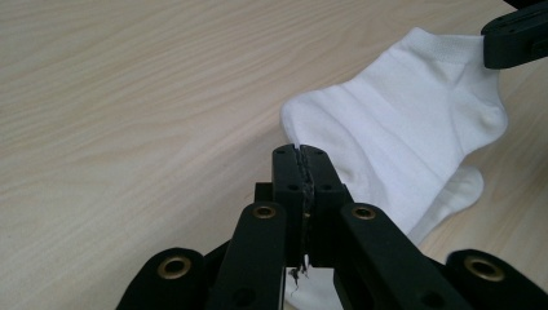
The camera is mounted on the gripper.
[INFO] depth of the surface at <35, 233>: 146 mm
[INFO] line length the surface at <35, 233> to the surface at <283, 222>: 153 mm
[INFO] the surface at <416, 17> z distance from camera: 340 mm
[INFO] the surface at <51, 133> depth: 176 mm
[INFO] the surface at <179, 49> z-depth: 234 mm
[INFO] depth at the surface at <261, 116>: 214 mm
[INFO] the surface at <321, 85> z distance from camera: 245 mm
